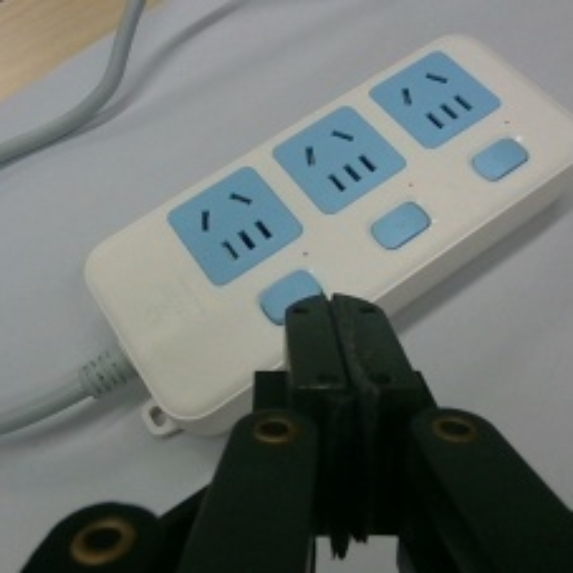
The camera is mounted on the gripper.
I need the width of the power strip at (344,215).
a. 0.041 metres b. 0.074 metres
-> b
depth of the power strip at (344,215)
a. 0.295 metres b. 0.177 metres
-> b
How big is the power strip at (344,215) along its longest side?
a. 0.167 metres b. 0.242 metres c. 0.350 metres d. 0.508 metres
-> a
